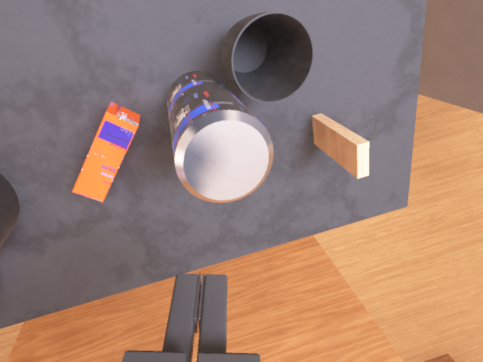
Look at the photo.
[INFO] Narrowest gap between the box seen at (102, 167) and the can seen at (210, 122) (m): 0.025
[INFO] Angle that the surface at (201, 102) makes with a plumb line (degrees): 0
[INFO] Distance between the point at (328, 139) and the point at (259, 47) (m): 0.099
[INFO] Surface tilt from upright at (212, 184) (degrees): 90
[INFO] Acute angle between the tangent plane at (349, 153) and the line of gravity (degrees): 0
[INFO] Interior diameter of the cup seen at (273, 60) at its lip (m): 0.052
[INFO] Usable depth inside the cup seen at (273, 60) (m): 0.072
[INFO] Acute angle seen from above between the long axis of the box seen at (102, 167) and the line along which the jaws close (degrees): 61
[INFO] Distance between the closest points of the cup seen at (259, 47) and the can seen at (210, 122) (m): 0.005
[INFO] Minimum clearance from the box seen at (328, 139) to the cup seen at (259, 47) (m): 0.065
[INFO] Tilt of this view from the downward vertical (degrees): 31
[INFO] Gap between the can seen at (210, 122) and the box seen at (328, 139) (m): 0.085
